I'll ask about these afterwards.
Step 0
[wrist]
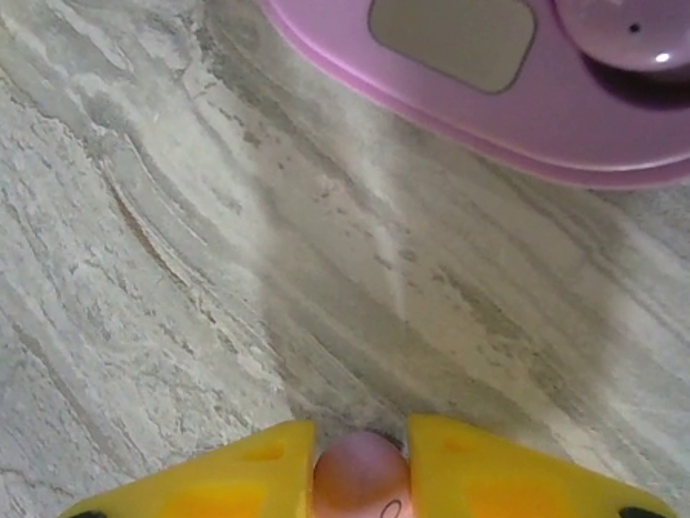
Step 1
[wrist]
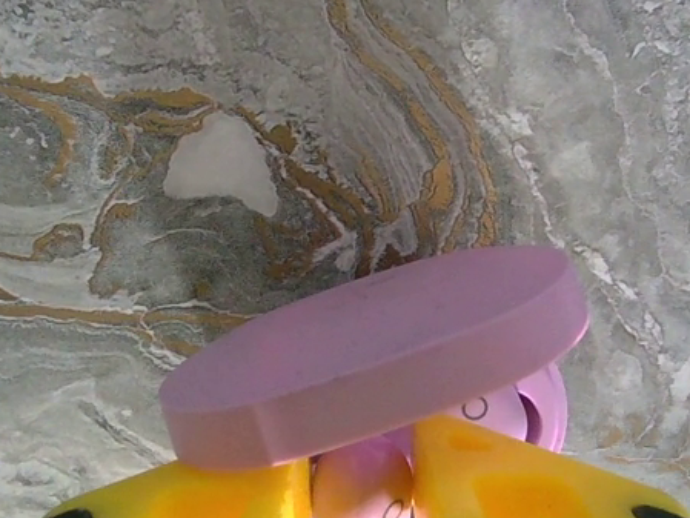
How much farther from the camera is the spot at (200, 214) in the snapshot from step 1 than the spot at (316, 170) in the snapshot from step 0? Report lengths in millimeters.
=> 26 mm
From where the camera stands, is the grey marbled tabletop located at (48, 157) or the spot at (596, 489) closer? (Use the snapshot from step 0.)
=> the spot at (596, 489)
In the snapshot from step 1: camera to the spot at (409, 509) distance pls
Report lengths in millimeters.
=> 93 mm
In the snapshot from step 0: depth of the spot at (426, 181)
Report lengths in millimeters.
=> 80 mm
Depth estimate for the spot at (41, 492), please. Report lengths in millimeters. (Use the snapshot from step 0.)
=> 172 mm
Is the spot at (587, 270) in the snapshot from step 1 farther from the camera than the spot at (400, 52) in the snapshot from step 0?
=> yes
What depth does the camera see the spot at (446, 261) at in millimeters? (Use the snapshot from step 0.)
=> 83 mm
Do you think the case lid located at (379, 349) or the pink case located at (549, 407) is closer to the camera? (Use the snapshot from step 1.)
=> the case lid
